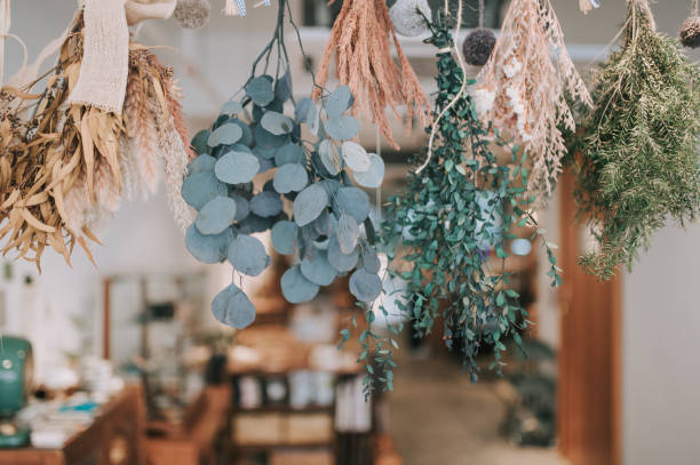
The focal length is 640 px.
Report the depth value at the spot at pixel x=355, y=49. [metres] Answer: 0.781
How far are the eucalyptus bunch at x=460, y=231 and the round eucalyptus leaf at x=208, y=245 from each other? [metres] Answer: 0.301
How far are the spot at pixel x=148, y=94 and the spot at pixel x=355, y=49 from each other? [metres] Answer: 0.254
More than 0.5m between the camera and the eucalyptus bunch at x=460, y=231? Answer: Yep.
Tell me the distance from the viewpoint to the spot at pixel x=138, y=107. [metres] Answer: 0.739
